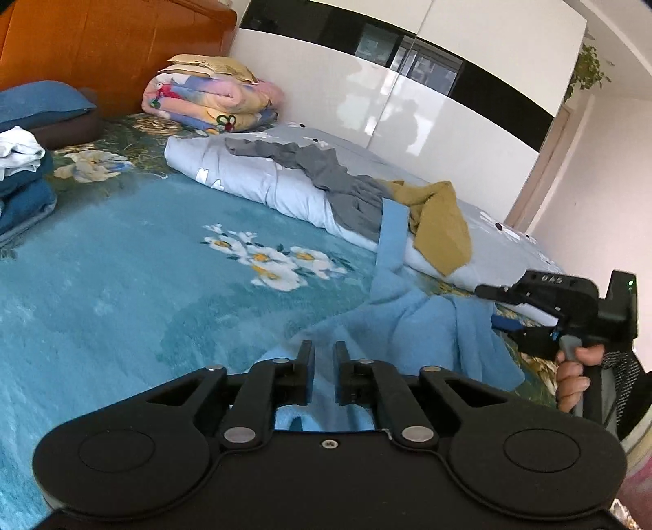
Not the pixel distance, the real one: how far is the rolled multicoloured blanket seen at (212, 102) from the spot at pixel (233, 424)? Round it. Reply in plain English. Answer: I get 111cm.
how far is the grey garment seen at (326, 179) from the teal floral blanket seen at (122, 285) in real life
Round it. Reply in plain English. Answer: roughly 43cm
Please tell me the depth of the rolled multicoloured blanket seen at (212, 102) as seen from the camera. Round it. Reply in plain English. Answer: 89cm, roughly.
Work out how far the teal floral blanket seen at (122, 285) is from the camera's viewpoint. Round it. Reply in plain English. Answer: Maybe 28cm.
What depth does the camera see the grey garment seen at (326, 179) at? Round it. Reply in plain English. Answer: 59cm or so.
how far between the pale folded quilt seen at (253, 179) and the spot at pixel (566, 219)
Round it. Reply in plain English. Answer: 323cm or so.
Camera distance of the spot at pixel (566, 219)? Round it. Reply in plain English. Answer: It's roughly 245cm from the lens.
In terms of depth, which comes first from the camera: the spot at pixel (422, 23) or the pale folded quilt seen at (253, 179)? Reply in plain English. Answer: The nearer one is the pale folded quilt seen at (253, 179).
